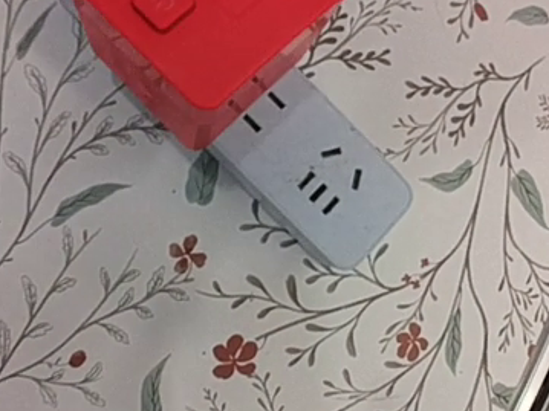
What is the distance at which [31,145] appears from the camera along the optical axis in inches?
7.79

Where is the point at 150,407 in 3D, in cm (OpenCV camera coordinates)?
(-5.0, 8.2, 19.8)

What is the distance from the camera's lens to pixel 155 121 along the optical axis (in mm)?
208

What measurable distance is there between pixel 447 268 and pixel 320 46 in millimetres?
114

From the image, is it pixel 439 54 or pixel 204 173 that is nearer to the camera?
pixel 204 173

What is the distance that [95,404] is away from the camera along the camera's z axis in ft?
0.64

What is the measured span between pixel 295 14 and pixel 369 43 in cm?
10.6

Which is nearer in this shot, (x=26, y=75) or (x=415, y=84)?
(x=26, y=75)

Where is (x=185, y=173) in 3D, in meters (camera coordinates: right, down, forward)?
(-0.036, -0.013, 0.208)

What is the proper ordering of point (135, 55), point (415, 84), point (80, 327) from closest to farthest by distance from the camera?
1. point (135, 55)
2. point (80, 327)
3. point (415, 84)

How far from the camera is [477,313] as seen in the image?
0.23m

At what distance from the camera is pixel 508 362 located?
228mm

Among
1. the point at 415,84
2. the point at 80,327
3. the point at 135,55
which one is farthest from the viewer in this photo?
the point at 415,84

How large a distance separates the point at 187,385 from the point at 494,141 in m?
0.18

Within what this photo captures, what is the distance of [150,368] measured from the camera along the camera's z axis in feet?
0.65

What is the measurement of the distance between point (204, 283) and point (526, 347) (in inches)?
6.26

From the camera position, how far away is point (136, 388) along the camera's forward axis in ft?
0.65

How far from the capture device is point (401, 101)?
0.747 feet

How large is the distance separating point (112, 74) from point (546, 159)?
0.693ft

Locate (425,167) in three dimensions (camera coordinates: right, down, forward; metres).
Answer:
(0.068, -0.017, 0.227)

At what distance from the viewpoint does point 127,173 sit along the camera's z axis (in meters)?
0.20

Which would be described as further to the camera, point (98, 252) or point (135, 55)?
point (98, 252)

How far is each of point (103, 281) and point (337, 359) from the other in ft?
0.33
